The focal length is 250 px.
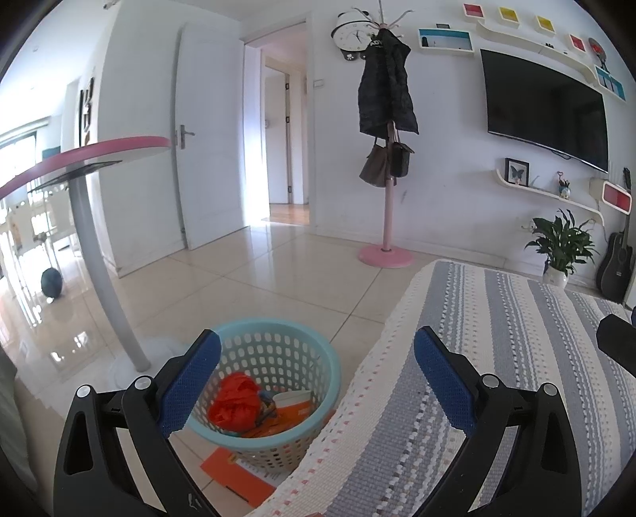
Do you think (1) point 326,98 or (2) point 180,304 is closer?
(2) point 180,304

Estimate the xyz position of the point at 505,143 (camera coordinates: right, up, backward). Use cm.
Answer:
(123.5, 78.9, -112.0)

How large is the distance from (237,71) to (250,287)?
82.88 inches

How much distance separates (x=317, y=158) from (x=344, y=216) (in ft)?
1.710

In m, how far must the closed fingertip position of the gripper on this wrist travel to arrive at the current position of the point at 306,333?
0.321

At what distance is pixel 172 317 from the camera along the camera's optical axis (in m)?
1.043

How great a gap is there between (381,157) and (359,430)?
1.402 metres

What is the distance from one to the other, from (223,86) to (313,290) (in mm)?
2003

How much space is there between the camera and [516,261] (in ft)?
4.425

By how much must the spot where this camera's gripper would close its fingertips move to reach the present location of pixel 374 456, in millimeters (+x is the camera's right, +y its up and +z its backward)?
(52, -146, -42)

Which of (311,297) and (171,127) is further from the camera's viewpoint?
(171,127)

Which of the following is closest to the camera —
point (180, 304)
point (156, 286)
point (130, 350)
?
point (130, 350)

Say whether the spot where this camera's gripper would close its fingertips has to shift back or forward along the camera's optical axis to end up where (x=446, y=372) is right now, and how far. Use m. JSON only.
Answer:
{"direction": "back", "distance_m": 0.041}

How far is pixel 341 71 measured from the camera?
1.450 metres

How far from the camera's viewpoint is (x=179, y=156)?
1582 mm

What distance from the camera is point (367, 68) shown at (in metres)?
1.021

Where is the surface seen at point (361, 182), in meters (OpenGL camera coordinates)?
(0.323, 0.606, -1.753)

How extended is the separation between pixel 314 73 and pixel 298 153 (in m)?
1.722

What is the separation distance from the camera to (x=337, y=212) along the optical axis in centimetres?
194.9

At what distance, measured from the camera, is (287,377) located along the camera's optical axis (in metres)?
0.496

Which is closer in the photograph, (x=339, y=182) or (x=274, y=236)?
(x=339, y=182)

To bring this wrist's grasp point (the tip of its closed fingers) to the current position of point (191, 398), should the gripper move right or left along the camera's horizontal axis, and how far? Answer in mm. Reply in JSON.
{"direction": "left", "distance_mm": 50}

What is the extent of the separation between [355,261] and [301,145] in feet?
7.676

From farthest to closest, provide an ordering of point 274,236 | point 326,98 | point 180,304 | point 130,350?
point 274,236
point 326,98
point 180,304
point 130,350

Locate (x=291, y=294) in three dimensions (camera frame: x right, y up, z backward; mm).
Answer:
(-138, -160, -1243)

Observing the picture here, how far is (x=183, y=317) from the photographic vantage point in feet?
3.434

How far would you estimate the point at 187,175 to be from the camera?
1.698m
